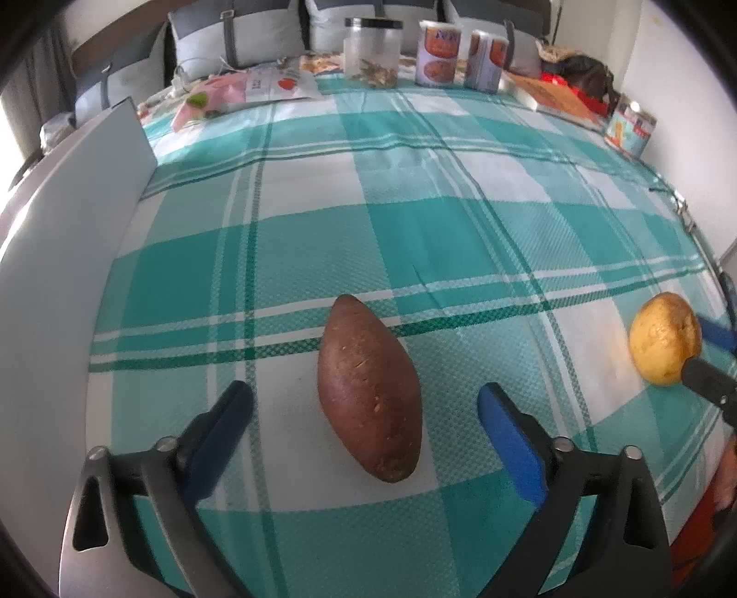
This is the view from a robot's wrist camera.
Q1. What's the minimum gripper opening that fits around the small brown fruit at pixel (367, 376) (meters)? Number only.
A1. 0.037

Q2. Compute the norm of the vector from the small brown fruit at pixel (367, 376) to the book at pixel (541, 96). (Unit: meters) Number only.
A2. 0.577

Q3. checking depth order, the book at pixel (541, 96) or the small brown fruit at pixel (367, 376) nearer the camera?
A3. small brown fruit

